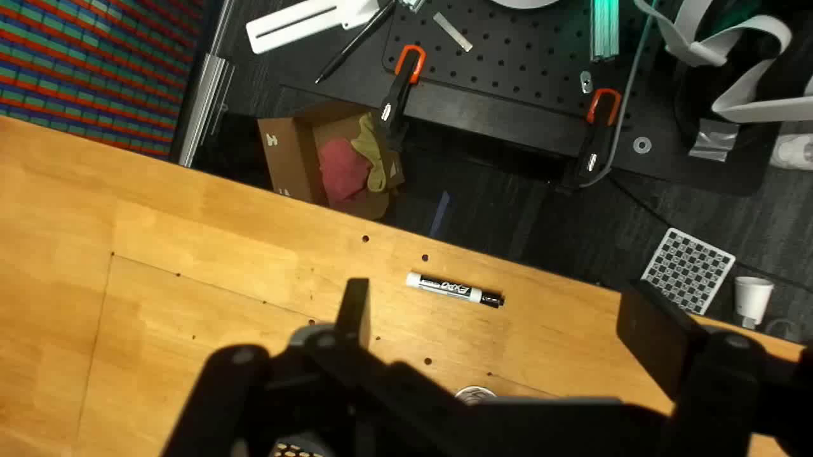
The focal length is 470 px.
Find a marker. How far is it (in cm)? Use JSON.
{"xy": [419, 281], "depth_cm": 56.8}
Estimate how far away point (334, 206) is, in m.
1.436
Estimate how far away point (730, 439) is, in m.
0.076
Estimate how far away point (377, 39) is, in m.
0.571
